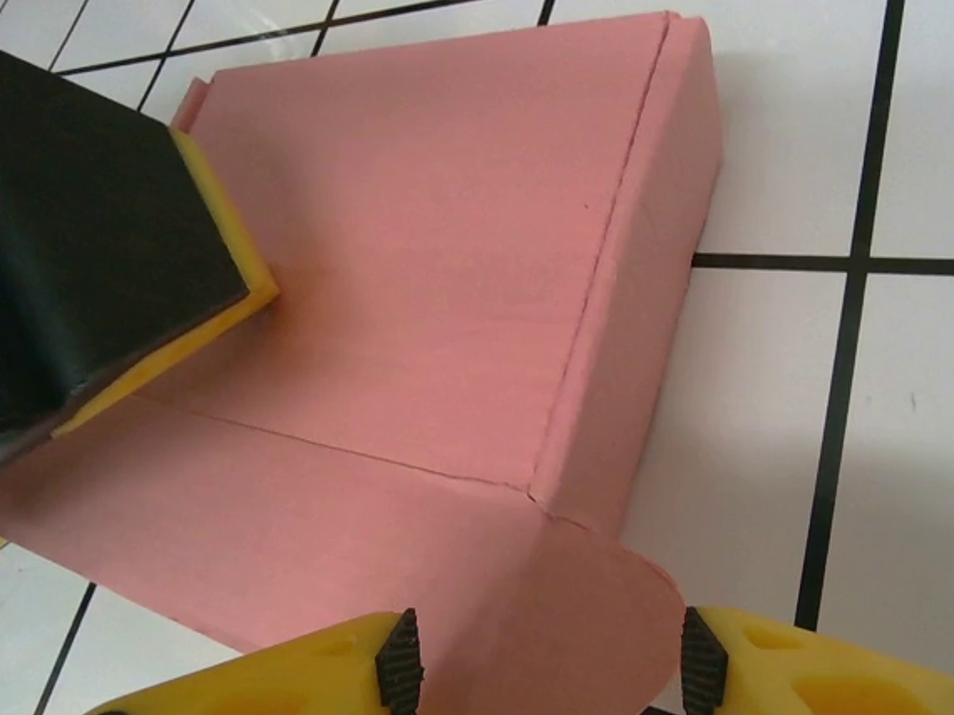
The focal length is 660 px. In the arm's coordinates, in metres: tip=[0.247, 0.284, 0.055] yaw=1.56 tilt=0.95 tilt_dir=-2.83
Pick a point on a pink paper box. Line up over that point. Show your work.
Pink paper box: pixel (419, 310)
Spot straight below the gripper: (573, 648)
Gap right in the image ≈ -0.028 m
Gap up in the image ≈ 0.063 m
Image right, in the arm's axes = (cos(yaw), sin(yaw)) = (cos(1.56), sin(1.56)) = (0.011, 1.000)
Image up, in the arm's axes = (-sin(yaw), cos(yaw)) = (-1.000, 0.011)
Move = gap right × image right + gap up × image up = -0.028 × (0.011, 1.000) + 0.063 × (-1.000, 0.011) = (-0.063, -0.027) m
Goal = tip + move = (0.247, 0.284) + (-0.063, -0.027) = (0.184, 0.257) m
Distance to move = √((-0.063)² + (-0.027)²) = 0.069 m
Lined up before moving (within 0.02 m)? 0.069 ≥ 0.02, so no
